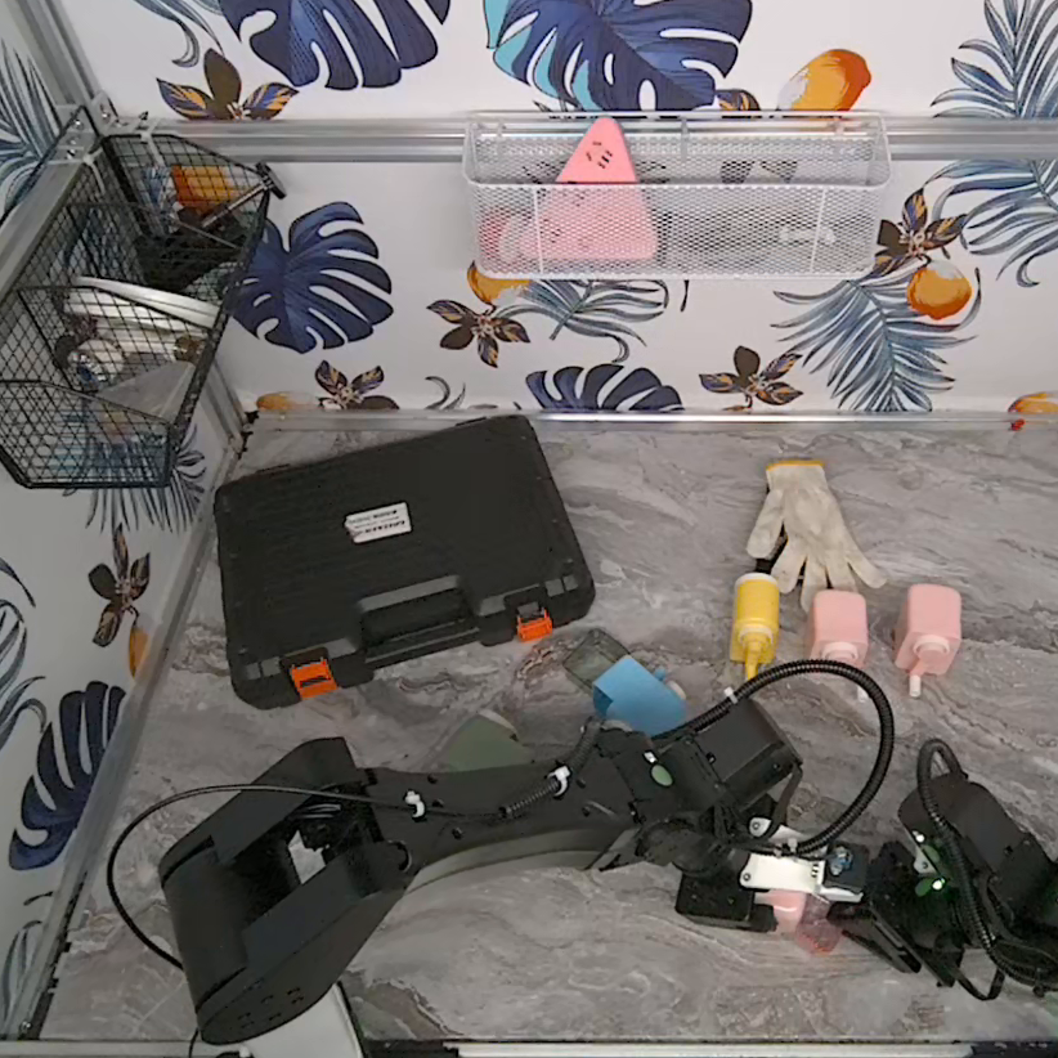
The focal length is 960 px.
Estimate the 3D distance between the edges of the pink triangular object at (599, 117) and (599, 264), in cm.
13.6
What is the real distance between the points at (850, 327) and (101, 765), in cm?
96.6
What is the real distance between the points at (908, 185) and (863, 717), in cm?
56.3
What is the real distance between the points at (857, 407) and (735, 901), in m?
0.749
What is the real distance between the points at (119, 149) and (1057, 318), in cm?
104.5
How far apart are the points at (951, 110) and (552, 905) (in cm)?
84.8
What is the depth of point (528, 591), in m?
0.988
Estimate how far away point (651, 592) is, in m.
1.077
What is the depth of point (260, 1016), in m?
0.460
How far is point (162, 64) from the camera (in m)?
0.909
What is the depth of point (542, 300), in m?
1.149
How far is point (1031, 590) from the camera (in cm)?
108.5
